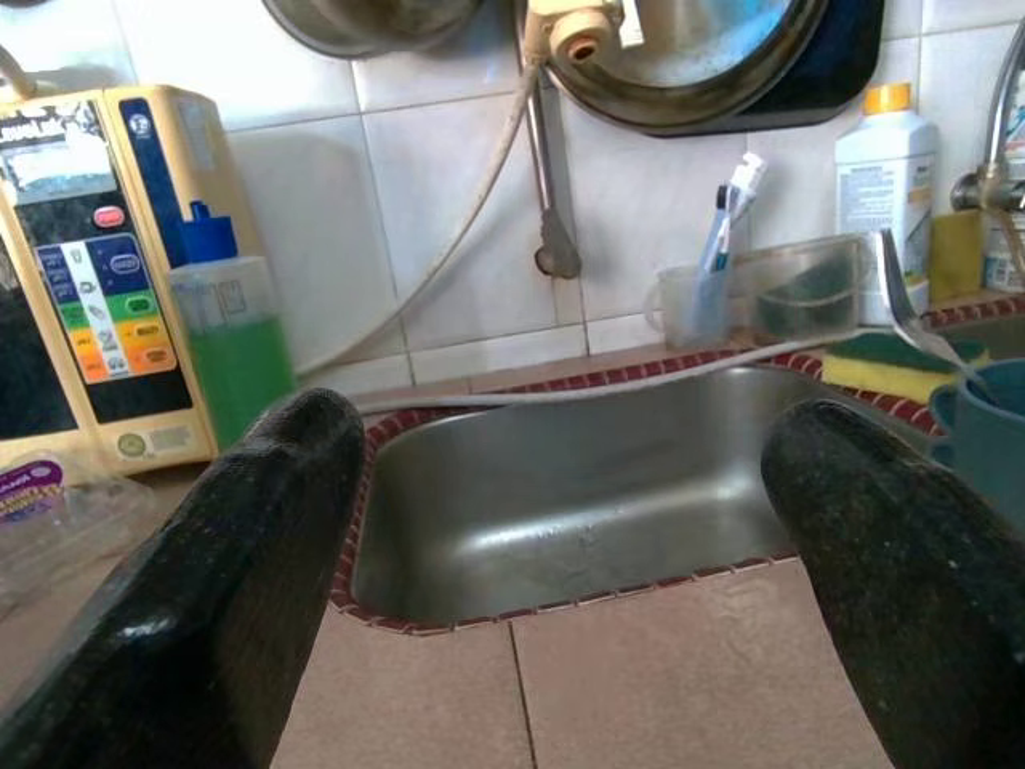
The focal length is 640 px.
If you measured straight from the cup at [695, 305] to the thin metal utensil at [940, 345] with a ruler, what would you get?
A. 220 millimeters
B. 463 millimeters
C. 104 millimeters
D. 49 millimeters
A. 220 millimeters
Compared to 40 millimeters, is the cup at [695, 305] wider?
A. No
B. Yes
B. Yes
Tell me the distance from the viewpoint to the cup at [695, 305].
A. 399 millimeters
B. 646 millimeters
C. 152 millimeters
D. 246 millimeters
B. 646 millimeters
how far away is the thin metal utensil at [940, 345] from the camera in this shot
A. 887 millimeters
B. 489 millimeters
B. 489 millimeters
